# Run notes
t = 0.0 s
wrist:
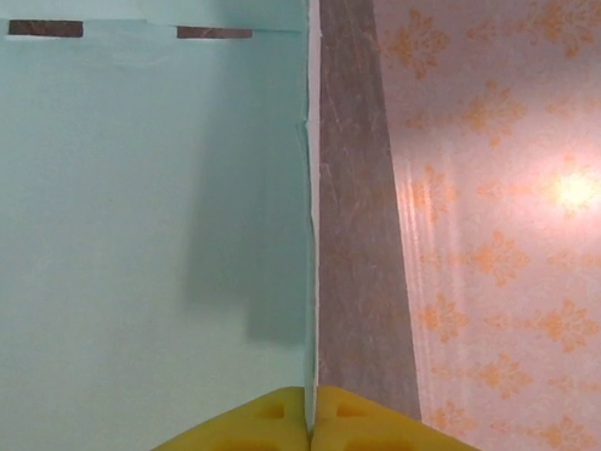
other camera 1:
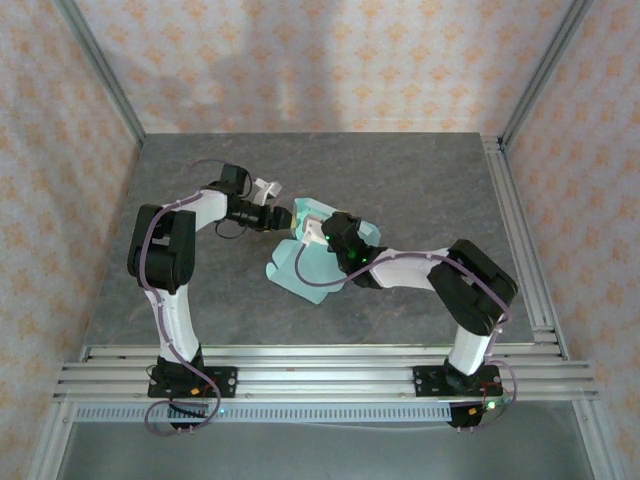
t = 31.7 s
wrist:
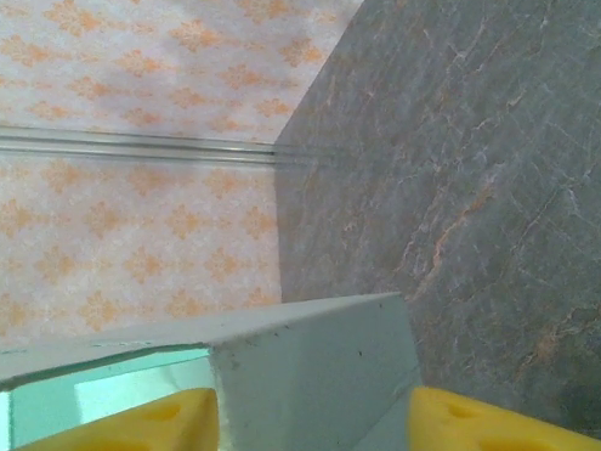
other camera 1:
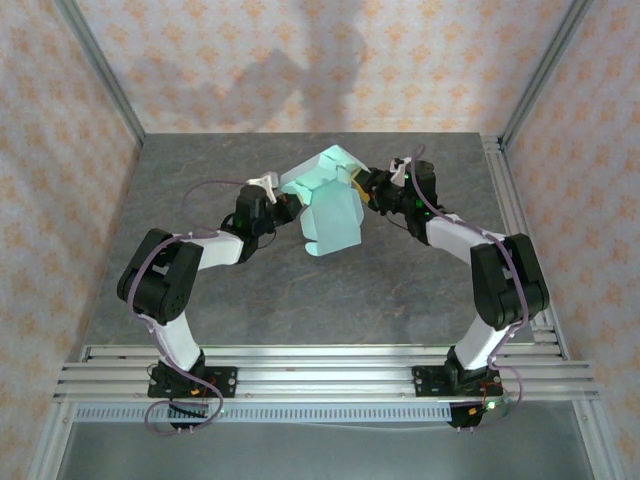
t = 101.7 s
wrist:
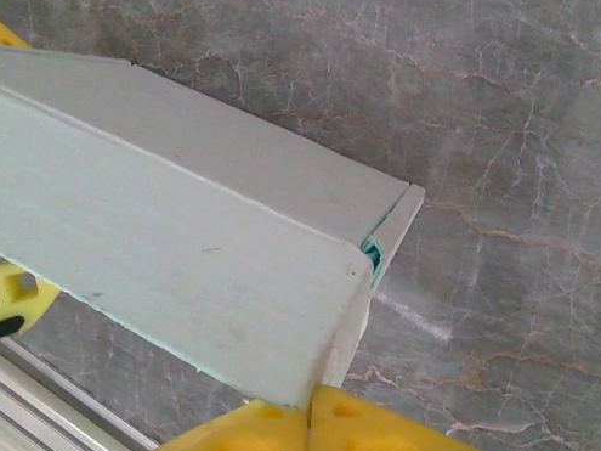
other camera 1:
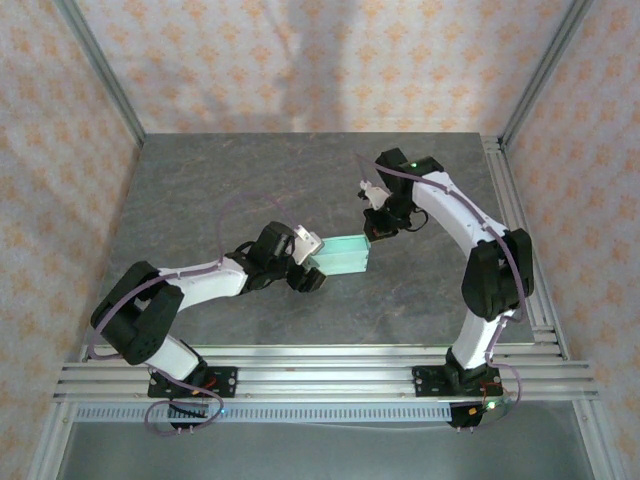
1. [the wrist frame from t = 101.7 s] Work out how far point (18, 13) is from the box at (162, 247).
~8.6 in
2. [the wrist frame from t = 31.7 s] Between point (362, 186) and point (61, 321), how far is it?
Best guess: 19.9 in.
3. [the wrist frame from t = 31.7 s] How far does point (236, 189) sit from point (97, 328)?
12.3 in
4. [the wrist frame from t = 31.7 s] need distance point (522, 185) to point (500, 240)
approx 1.5 in
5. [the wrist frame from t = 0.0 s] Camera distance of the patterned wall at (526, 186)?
Estimated at 17.1 in.
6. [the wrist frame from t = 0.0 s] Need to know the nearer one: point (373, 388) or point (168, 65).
Point (168, 65) is closer.
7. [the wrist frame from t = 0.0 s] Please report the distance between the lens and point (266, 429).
Approximately 2.9 in.
